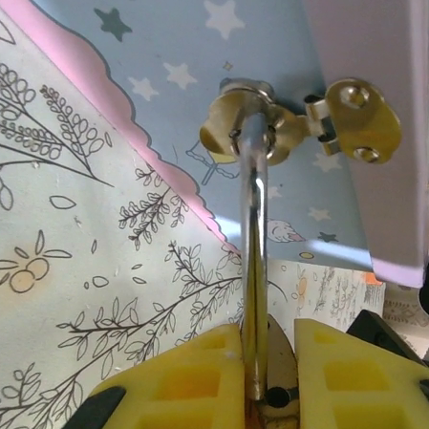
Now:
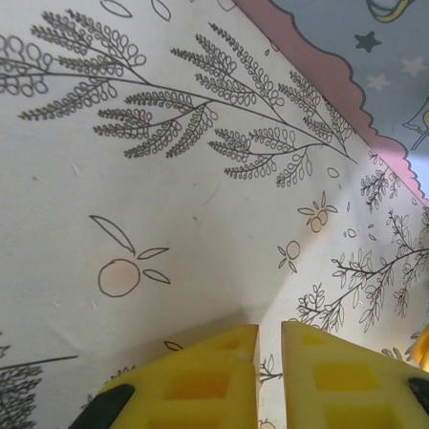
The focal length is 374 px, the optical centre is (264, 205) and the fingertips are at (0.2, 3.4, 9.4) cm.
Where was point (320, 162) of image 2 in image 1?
[33, 189]
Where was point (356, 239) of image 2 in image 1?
[109, 288]
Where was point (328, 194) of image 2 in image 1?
[50, 234]
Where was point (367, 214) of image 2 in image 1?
[130, 252]
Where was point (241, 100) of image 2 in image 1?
out of view
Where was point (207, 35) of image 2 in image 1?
out of view
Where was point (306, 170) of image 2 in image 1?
out of view
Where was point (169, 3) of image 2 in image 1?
out of view
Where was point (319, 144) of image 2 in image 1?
[31, 162]
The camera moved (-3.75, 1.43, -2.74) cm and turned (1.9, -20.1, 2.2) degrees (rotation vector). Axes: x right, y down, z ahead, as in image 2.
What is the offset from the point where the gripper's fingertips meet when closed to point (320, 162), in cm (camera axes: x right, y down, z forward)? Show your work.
Match in image 1: (33, 189)
Lens distortion: small
Corrected for the turn = (33, 189) rotated by (-1.9, 20.1, -2.2) degrees = (187, 208)
Shift in x = 187 − 320 = -133 px
Pixels from centre = 187 − 264 = -77 px
Depth = (focal length × move right − pixels from centre × move ahead) ÷ shift = (374 × (-3.75) − (-77) × (-2.74)) ÷ (-133) = (-1402.5 − 210.98) ÷ (-133) = -1613.48 ÷ (-133) = 12.1 cm
Right of the camera = (x − centre x) × depth ÷ focal length = (320 − 264) × 12.1 ÷ 374 = 1.8 cm
Down from the camera = (y − centre y) × depth ÷ focal length = (162 − 205) × 12.1 ÷ 374 = -1.4 cm
Offset = (right, down, depth) − fingertips = (1.8, -1.4, 12.1) − (0.2, 3.4, 9.4) = (1.6, -4.8, 2.7) cm
Between the fingers? no
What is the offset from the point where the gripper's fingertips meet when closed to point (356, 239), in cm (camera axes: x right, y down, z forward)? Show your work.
Match in image 1: (109, 288)
Lens distortion: small
Corrected for the turn = (109, 288) rotated by (-1.9, 20.1, -2.2) degrees = (251, 298)
Shift in x = 251 − 356 = -105 px
Pixels from centre = 251 − 264 = -13 px
Depth = (focal length × move right − pixels from centre × move ahead) ÷ shift = (374 × (-3.75) − (-13) × (-2.74)) ÷ (-105) = (-1402.5 − 35.62) ÷ (-105) = -1438.12 ÷ (-105) = 13.7 cm
Right of the camera = (x − centre x) × depth ÷ focal length = (356 − 264) × 13.7 ÷ 374 = 3.4 cm
Down from the camera = (y − centre y) × depth ÷ focal length = (239 − 205) × 13.7 ÷ 374 = 1.2 cm
Offset = (right, down, depth) − fingertips = (3.4, 1.2, 13.7) − (0.2, 3.4, 9.4) = (3.2, -2.2, 4.3) cm
Between the fingers? no
